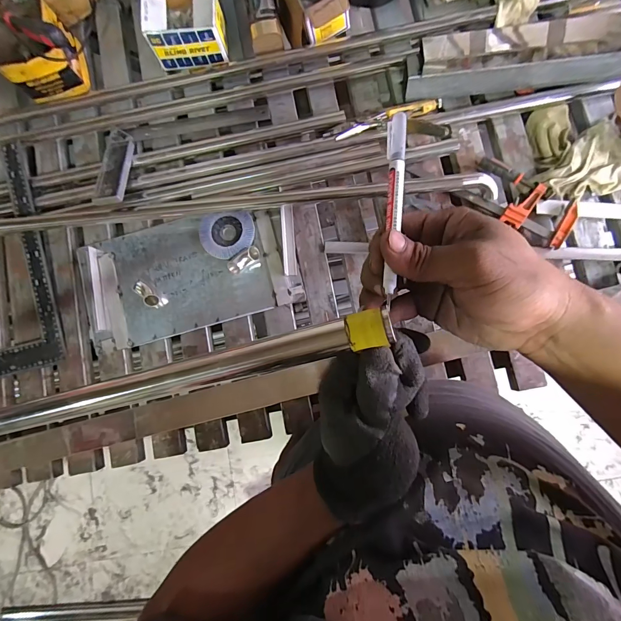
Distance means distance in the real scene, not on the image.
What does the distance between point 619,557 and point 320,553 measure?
204mm

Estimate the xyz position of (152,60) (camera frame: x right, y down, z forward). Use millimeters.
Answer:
(-296, -469, 636)

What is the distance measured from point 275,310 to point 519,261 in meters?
0.42

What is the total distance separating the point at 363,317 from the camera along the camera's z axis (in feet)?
0.71

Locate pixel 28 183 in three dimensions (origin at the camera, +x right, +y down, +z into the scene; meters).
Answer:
(-0.496, -0.224, 0.597)

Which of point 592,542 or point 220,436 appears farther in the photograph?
point 220,436

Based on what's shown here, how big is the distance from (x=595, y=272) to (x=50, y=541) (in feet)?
6.82

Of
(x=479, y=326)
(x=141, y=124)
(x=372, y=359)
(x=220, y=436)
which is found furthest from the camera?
(x=141, y=124)

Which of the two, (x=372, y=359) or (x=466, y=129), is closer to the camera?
(x=372, y=359)

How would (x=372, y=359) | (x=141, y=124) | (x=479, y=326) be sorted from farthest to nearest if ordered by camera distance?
(x=141, y=124)
(x=479, y=326)
(x=372, y=359)

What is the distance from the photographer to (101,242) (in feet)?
2.01

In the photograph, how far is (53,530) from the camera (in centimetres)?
144.4

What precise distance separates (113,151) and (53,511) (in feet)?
5.26

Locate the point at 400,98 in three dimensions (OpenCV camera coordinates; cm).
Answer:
(16.6, -39.0, 62.4)

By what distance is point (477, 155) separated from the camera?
1.927 ft

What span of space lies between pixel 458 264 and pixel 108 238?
2.025ft

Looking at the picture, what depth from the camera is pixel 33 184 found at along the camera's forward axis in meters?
0.60

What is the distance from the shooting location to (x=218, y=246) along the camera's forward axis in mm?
579

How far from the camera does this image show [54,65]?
57.6 cm

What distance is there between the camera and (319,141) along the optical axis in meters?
0.59

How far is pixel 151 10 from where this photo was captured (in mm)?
572

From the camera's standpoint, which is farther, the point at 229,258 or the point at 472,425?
the point at 229,258

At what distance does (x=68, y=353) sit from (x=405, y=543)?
0.61 meters
